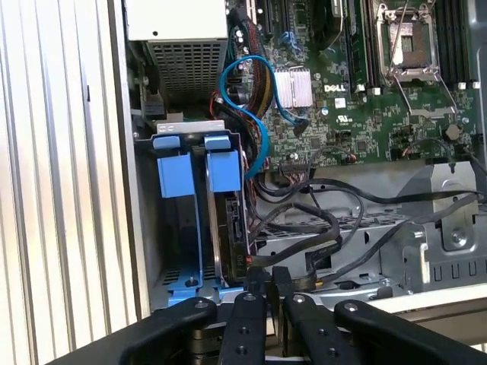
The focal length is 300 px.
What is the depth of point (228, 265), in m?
0.205
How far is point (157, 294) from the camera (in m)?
0.205
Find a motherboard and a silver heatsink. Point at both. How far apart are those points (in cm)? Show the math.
Motherboard: pixel (347, 58), depth ≈ 35.5 cm
Silver heatsink: pixel (294, 94), depth ≈ 34.0 cm
Gap across the image ≈ 8.1 cm
Depth gap = 35.5 - 34.0 = 1.5 cm
Straight-line distance = √(gap across the image² + depth gap²) = √(8.1² + 1.5²) = 8.2 cm
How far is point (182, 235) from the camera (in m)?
0.336
